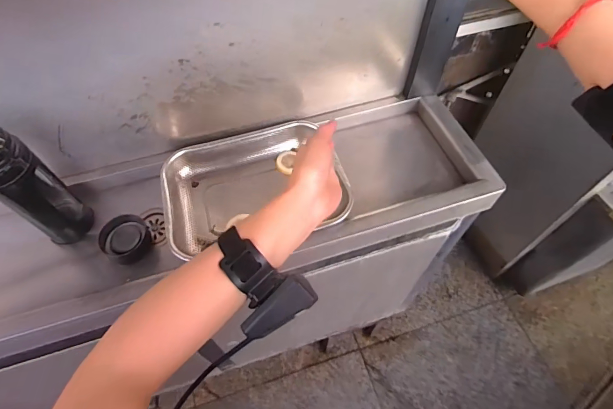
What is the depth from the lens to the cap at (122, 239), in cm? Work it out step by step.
Opposite edges: (98, 239), (153, 239)
True span parallel to the image plane ≈ 9.1 cm
Span in pixels = 153 − 98 = 55 px
Focal length ≈ 380 px
Distance from the camera = focal length × true span ÷ span in pixels = 380 × 9.1 ÷ 55 = 62.9 cm
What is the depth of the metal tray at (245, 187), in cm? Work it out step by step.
Opposite edges: (163, 214), (344, 170)
True span parallel to the image plane ≈ 32.2 cm
Span in pixels = √((344 − 163)² + (214 − 170)²) = 186 px
Distance from the camera = focal length × true span ÷ span in pixels = 380 × 32.2 ÷ 186 = 65.8 cm
